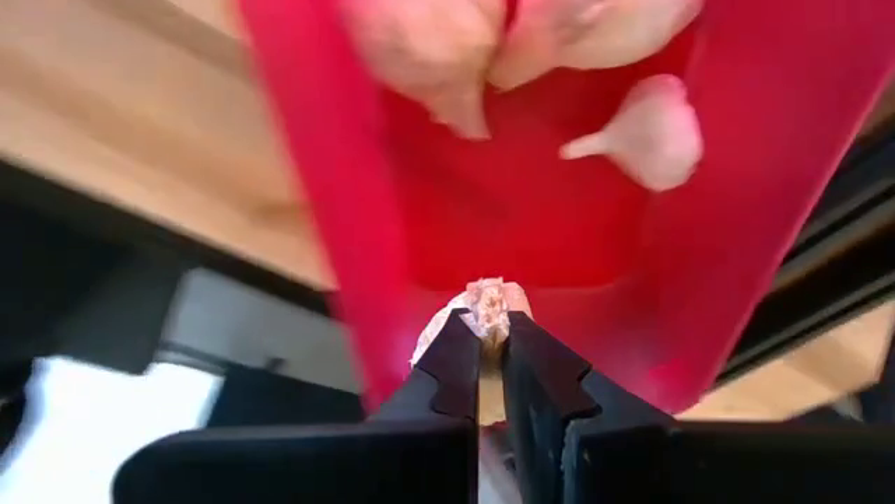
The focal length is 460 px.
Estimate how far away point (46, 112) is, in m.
0.167
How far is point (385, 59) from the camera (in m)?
0.122
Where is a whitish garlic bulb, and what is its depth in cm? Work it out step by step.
Position in the image: (650, 137)
Edge pixels: (617, 113), (677, 185)
Span in the image = sqrt((677 - 617)**2 + (185 - 113)**2) = 94 px
True span ~ 3.0 cm
Distance = focal length * true span / span in the image = 460 * 3.0 / 94 = 14.7 cm
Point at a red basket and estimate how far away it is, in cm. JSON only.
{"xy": [641, 266], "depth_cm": 21.1}
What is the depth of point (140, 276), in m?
0.227
